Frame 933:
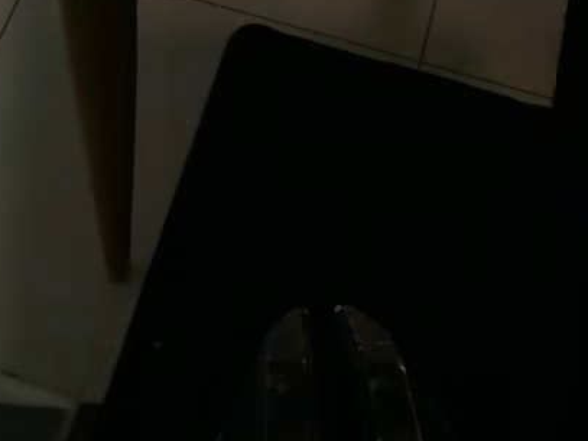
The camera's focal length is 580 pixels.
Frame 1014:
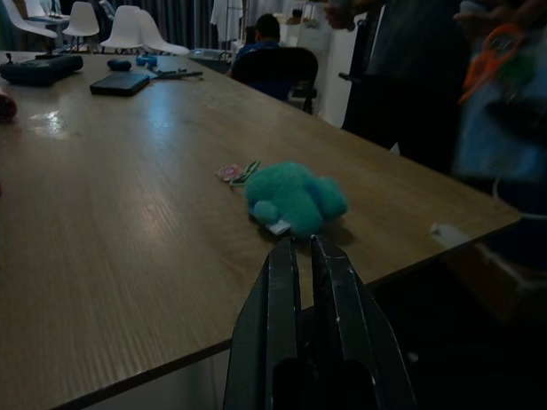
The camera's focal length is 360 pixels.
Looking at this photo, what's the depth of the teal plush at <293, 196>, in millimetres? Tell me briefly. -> Close to 317 millimetres.
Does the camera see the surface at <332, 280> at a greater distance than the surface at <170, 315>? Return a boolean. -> False
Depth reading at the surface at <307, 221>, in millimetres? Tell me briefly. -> Approximately 304 millimetres.
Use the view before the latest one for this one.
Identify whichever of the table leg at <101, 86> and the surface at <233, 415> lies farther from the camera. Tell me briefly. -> That's the table leg at <101, 86>.
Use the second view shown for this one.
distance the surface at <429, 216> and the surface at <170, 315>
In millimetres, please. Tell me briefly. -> roughly 294 millimetres
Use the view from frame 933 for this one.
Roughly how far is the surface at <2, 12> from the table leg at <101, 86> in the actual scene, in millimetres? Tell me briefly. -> Approximately 559 millimetres.
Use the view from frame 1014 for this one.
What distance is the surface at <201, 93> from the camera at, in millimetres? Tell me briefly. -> It's roughly 780 millimetres from the lens.
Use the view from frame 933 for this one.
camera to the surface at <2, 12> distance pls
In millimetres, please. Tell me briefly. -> Roughly 847 millimetres.
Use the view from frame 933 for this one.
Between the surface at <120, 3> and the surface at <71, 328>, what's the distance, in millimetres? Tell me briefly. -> Looks like 463 millimetres.
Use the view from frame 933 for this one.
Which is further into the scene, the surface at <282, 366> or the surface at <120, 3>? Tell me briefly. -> I think the surface at <120, 3>.
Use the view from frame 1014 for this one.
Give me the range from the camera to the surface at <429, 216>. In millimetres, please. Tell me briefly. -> Its depth is about 390 millimetres.
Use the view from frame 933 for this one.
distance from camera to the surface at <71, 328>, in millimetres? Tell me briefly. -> Around 702 millimetres.
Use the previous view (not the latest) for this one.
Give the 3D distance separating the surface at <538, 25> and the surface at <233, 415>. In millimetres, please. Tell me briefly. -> Straight line: 945 millimetres.
